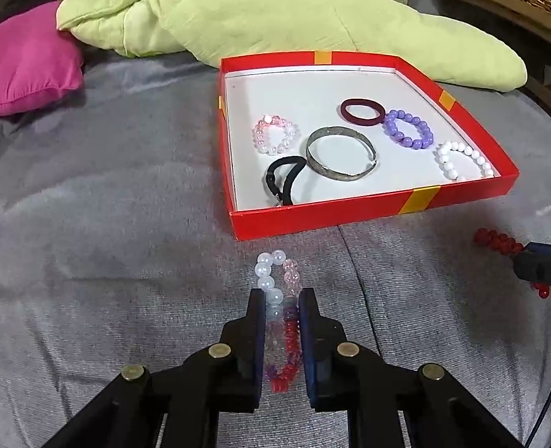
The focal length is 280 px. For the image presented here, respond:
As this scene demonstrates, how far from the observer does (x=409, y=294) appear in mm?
160

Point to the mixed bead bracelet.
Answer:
[278,290]

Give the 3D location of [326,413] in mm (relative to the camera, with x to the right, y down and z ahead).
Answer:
(27, 99, 121)

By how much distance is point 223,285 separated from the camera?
166 mm

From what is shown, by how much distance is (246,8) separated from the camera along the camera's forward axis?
0.297 meters

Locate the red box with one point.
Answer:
[369, 213]

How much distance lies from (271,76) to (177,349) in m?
0.332

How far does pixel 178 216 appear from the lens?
20.1cm

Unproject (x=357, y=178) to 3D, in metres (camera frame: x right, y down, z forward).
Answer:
(0.067, -0.036, 0.218)

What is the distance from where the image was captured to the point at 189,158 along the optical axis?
0.792 feet

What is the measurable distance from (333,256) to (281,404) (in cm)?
9.7

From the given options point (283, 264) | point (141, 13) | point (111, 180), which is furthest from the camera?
point (141, 13)

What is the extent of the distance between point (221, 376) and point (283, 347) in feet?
0.161

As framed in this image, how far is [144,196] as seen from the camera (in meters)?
0.213

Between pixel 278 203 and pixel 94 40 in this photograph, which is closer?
pixel 278 203

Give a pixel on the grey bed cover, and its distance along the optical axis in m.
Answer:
(72, 254), 0.178 m

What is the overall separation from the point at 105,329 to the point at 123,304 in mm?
21

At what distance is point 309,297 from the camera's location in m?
0.113

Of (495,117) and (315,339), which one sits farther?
(495,117)

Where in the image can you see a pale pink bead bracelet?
(275, 135)

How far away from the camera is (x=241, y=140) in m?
0.253
